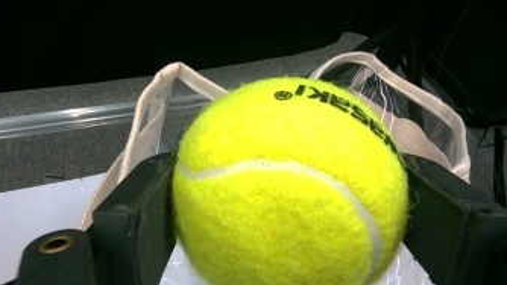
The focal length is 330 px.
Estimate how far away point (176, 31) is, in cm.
111.9
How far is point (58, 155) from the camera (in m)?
1.130
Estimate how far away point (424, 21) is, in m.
1.283
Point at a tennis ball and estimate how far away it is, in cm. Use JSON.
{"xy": [290, 185], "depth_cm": 7.0}
